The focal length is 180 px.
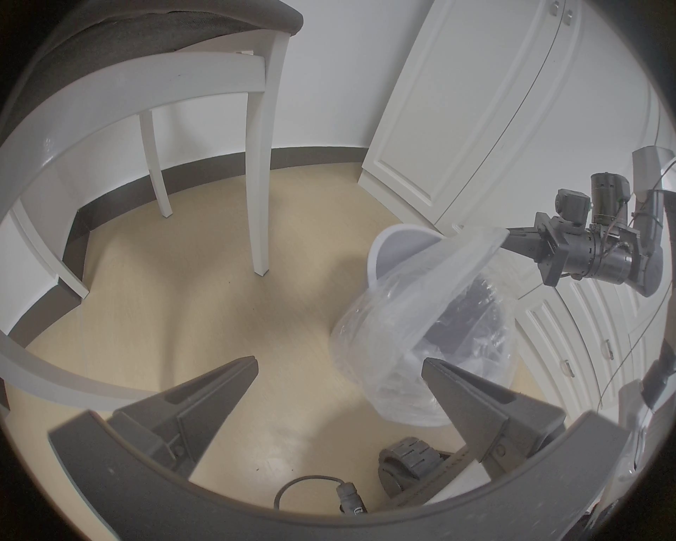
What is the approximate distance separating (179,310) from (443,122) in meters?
0.87

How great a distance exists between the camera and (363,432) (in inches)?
10.71

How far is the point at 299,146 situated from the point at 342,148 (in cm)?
26.1

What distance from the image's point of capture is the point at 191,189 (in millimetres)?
500

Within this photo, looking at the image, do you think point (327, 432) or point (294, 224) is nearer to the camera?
point (327, 432)

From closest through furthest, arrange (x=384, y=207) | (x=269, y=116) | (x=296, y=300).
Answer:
(x=269, y=116) < (x=296, y=300) < (x=384, y=207)

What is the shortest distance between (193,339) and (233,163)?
1.971ft

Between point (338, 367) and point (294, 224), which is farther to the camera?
point (294, 224)

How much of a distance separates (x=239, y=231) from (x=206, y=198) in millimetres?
211

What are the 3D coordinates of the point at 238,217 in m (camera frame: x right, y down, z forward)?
(-0.291, -0.156, 0.486)

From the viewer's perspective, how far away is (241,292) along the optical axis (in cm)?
36.6

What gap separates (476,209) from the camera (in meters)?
0.47

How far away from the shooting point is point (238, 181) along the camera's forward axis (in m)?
0.59

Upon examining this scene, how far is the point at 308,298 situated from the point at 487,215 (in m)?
0.59

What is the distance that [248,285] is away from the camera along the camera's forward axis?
1.244 feet

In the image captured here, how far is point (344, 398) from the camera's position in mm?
303

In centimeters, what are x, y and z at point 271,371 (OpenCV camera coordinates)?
(-12.0, 18.6, 29.7)

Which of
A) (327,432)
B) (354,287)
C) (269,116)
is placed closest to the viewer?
(269,116)

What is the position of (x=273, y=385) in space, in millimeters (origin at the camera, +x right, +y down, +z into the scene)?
(-114, 207, 285)

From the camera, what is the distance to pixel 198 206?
1.529 ft

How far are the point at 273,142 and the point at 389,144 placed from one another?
0.45m

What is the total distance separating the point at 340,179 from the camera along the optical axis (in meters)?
0.79
